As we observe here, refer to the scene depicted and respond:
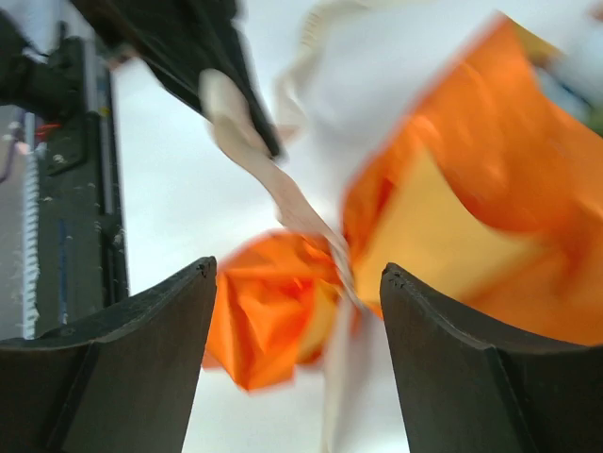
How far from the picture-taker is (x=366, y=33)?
1.128 ft

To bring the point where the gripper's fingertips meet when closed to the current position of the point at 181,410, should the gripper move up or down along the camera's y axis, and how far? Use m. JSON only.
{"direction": "down", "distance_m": 0.038}

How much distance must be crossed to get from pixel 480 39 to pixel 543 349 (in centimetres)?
21.9

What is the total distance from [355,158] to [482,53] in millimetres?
129

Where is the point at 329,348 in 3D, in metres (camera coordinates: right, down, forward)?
(0.019, 0.086, 0.259)

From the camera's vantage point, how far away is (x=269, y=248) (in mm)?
270

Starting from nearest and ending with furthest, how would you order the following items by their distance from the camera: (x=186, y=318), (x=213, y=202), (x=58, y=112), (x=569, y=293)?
(x=186, y=318)
(x=569, y=293)
(x=213, y=202)
(x=58, y=112)

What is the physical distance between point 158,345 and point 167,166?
1.130ft

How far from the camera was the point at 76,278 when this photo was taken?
0.419 meters

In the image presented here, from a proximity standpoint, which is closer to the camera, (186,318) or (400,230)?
(186,318)

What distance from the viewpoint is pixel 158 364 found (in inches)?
3.68

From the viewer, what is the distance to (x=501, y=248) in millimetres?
164

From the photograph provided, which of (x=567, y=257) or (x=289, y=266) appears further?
(x=289, y=266)

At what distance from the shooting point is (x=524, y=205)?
0.198 m

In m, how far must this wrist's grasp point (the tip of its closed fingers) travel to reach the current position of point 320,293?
0.106

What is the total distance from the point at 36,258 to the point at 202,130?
267 mm

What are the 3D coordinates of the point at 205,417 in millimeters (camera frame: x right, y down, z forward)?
(-87, 171, 327)

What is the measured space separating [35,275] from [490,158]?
1.646 feet

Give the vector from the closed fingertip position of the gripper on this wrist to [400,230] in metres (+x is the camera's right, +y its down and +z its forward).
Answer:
(0.057, -0.015, 0.056)

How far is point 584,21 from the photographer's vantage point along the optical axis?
0.275 meters

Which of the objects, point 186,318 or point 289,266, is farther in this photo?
point 289,266

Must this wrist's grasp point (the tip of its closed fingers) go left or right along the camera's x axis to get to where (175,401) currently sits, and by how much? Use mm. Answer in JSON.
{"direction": "left", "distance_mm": 34}

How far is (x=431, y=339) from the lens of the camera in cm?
9.2

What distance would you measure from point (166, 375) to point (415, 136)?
193 mm

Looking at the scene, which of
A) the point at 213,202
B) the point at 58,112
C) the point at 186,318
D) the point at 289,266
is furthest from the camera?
the point at 58,112

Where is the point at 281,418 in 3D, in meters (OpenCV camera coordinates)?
(-0.018, 0.158, 0.301)

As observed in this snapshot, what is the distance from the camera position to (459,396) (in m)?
0.076
